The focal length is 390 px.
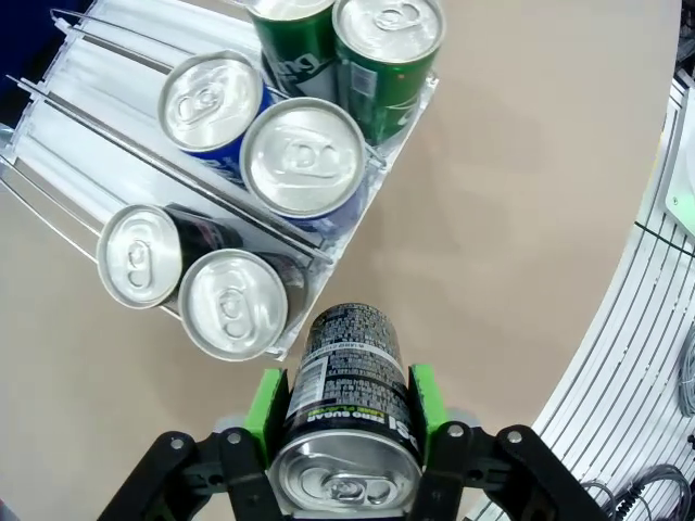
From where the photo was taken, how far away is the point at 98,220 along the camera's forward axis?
0.982 feet

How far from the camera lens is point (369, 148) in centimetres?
28.5

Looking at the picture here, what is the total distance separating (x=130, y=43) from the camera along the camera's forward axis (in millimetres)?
295

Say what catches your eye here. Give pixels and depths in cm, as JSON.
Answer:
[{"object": "black beverage can", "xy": [350, 363], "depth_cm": 13.7}, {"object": "dispenser", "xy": [130, 141], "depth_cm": 29.6}]

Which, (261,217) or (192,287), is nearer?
(192,287)

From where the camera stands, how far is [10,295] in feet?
0.99

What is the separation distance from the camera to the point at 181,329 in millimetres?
302

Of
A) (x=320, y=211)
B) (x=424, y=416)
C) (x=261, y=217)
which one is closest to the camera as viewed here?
(x=424, y=416)

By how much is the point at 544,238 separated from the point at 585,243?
0.04 m

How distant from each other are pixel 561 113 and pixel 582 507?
32.7 centimetres

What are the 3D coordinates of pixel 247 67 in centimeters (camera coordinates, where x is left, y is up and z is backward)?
(4.6, 8.8, -15.8)

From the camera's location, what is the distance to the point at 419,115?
0.961 feet

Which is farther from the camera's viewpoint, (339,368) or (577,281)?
(577,281)

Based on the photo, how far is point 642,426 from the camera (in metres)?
0.43

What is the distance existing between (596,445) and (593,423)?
40mm

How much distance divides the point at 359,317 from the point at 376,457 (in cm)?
8.4

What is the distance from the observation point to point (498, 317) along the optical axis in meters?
0.30

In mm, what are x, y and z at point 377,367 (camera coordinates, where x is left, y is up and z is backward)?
(-10, -38, -138)
